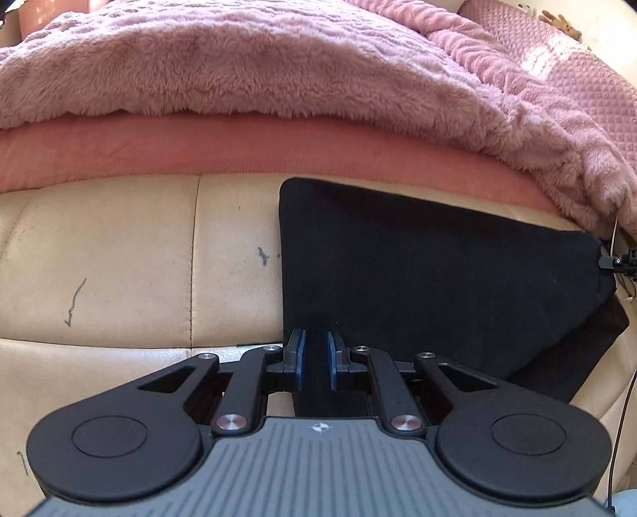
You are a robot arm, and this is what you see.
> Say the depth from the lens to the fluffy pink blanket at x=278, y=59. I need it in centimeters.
23.6 centimeters
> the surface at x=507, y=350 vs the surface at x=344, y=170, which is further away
the surface at x=344, y=170
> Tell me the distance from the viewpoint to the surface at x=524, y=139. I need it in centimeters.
34.6 centimeters
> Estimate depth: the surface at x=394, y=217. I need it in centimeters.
23.1 centimeters
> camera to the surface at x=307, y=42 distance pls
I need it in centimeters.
23.4 centimeters
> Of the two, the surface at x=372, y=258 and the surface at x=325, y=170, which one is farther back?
the surface at x=325, y=170
